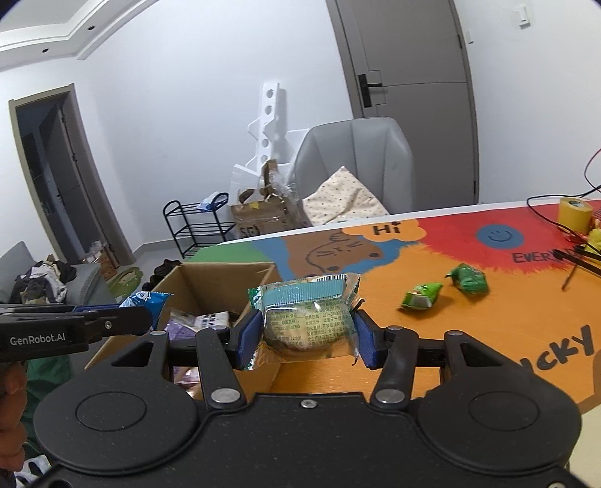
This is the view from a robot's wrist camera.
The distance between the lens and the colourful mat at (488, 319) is 285 millimeters.
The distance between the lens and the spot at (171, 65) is 1707 millimeters.
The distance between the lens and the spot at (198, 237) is 2452 millimeters.
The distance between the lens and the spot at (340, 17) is 1408 millimeters.
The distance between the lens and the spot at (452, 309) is 317 millimeters.
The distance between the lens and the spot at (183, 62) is 1693 millimeters.
